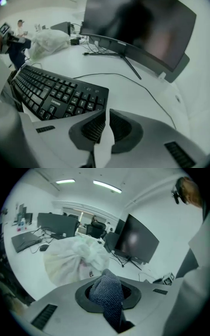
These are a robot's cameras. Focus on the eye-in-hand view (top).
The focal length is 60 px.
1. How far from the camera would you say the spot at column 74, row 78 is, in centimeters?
approx. 19.4 cm
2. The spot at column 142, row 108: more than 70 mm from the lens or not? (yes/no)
yes
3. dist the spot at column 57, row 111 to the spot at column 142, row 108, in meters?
approx. 0.230 m
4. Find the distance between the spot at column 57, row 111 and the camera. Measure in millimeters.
approx. 98 mm
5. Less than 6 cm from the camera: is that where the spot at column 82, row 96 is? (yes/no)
no
